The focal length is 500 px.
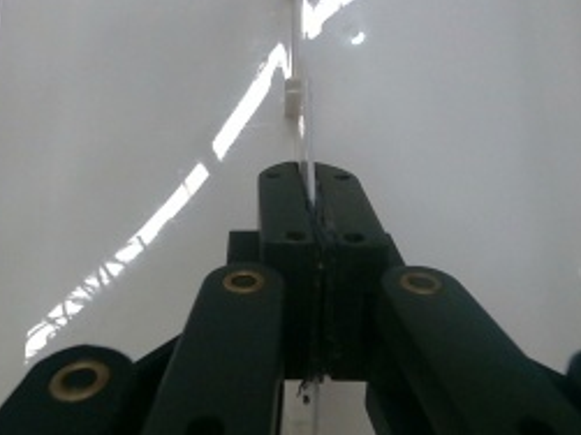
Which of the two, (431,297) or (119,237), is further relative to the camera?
(119,237)

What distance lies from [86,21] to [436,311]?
0.597ft

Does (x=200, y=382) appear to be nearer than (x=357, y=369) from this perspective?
Yes

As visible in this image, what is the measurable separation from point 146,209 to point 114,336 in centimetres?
4.6

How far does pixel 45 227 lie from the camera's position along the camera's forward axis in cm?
18.0

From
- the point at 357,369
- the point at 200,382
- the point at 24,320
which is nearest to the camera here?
the point at 200,382

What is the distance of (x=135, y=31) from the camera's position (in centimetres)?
19.3

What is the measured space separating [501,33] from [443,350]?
0.160 metres

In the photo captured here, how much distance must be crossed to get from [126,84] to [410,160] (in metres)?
0.111

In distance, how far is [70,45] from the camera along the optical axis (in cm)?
19.3

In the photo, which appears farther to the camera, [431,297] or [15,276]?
[15,276]

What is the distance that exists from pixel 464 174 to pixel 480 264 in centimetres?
3.2

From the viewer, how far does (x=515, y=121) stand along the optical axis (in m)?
0.183

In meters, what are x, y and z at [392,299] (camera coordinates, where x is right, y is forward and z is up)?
(0.016, 0.078, -0.013)

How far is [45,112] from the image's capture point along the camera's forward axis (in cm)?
18.8

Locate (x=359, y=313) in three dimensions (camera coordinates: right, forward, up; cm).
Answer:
(1.2, 9.1, -1.7)

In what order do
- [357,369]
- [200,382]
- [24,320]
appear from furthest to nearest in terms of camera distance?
[24,320] > [357,369] > [200,382]

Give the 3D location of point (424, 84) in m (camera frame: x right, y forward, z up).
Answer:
(0.049, 0.186, 0.049)

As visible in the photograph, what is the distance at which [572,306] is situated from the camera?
0.171 metres

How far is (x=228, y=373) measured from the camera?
0.062m

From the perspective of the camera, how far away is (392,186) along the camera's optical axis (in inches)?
7.07

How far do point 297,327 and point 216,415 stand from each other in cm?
3.6

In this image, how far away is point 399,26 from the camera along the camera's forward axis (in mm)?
190
